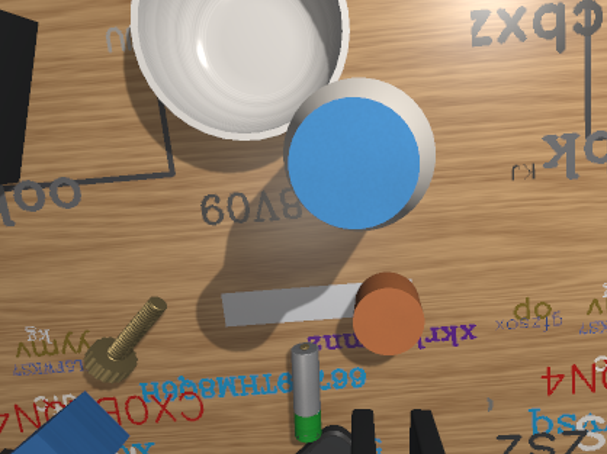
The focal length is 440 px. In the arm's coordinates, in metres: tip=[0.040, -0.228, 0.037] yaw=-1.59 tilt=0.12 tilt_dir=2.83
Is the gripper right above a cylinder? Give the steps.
Cylinder: pixel (388, 314)
Going straight down, the gripper lands at: (383, 313)
Offset right in the picture ≈ 0.002 m
Offset up in the picture ≈ -0.001 m
Picture right, in the arm's axes = (cos(yaw), sin(yaw)) = (cos(-1.59), sin(-1.59)) = (-0.019, -1.000)
Picture up, in the arm's axes = (-sin(yaw), cos(yaw)) = (1.000, -0.019)
Move = offset right × picture right + offset up × picture up = 0.002 × (-0.019, -1.000) + (-0.001) × (1.000, -0.019) = (-0.001, -0.002) m
Target = tip + move = (0.040, -0.228) + (-0.001, -0.002) = (0.039, -0.230) m
Length of the move = √((-0.001)² + (-0.002)²) = 0.002 m
Lined up (within 0.02 m)? 0.002 < 0.02, so yes
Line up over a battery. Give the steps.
Battery: pixel (307, 392)
Going straight down, the gripper lands at: (383, 313)
Offset right in the picture ≈ -0.038 m
Offset up in the picture ≈ -0.049 m
Picture right, in the arm's axes = (cos(yaw), sin(yaw)) = (cos(-1.59), sin(-1.59)) = (-0.019, -1.000)
Picture up, in the arm's axes = (-sin(yaw), cos(yaw)) = (1.000, -0.019)
Move = offset right × picture right + offset up × picture up = -0.038 × (-0.019, -1.000) + (-0.049) × (1.000, -0.019) = (-0.048, 0.039) m
Target = tip + move = (0.040, -0.228) + (-0.048, 0.039) = (-0.008, -0.189) m
Length of the move = √((-0.048)² + 0.039²) = 0.062 m
Lined up before the move (within 0.02 m)? 0.062 ≥ 0.02, so no
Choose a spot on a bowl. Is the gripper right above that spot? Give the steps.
Bowl: pixel (238, 22)
Going straight down, the gripper lands at: (383, 313)
Offset right in the picture ≈ -0.071 m
Offset up in the picture ≈ 0.133 m
Picture right, in the arm's axes = (cos(yaw), sin(yaw)) = (cos(-1.59), sin(-1.59)) = (-0.019, -1.000)
Picture up, in the arm's axes = (-sin(yaw), cos(yaw)) = (1.000, -0.019)
Move = offset right × picture right + offset up × picture up = -0.071 × (-0.019, -1.000) + 0.133 × (1.000, -0.019) = (0.134, 0.068) m
Target = tip + move = (0.040, -0.228) + (0.134, 0.068) = (0.174, -0.160) m
Length of the move = √(0.134² + 0.068²) = 0.150 m
Lined up (within 0.02 m)? 0.150 ≥ 0.02, so no
